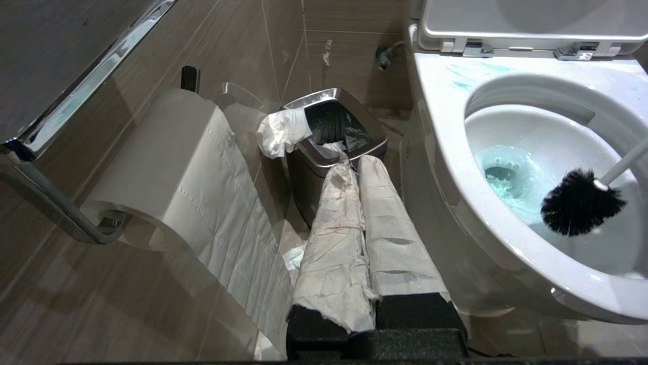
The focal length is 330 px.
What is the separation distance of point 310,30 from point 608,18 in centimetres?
68.9

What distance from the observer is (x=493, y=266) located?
0.416 m

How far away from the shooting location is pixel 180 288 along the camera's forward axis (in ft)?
1.323

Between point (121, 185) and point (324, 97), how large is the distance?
1.959 feet

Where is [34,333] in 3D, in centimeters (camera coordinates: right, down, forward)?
(-19.6, 10.1, 22.2)

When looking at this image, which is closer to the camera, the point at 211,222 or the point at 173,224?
the point at 173,224

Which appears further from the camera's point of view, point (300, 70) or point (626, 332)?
point (300, 70)

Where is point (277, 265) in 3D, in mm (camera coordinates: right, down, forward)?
(-58, 103, 421)

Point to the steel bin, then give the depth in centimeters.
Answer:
(333, 132), 81.0 centimeters

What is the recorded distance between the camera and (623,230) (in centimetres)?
47.8

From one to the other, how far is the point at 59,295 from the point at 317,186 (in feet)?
1.556

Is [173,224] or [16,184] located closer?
[16,184]

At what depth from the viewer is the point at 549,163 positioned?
0.623 m

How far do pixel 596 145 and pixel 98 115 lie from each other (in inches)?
28.45

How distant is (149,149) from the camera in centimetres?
21.1

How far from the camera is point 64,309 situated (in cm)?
24.2

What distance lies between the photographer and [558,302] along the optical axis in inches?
14.27

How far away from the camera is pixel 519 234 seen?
387 millimetres
